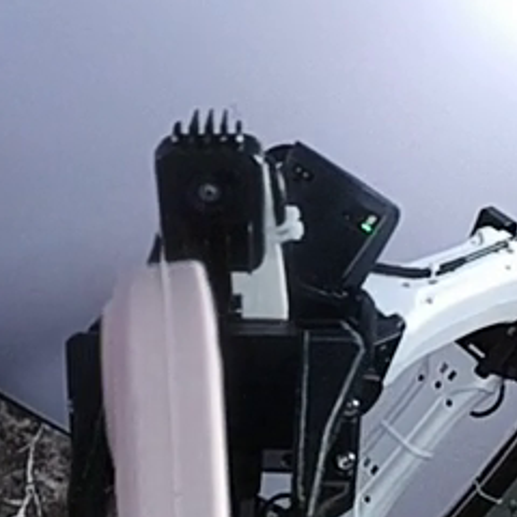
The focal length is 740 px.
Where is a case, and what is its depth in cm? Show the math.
Position in the image: (173, 477)
Edge pixels: (115, 490), (227, 481)
Apparent size = √((227 - 115)² + (490 - 481)²) = 112 px
Actual size ≈ 1.2 cm
Depth = focal length × actual size / apparent size = 740 × 1.2 / 112 = 7.9 cm
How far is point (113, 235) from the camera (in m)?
0.815
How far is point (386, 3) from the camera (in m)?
0.726
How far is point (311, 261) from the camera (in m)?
0.338
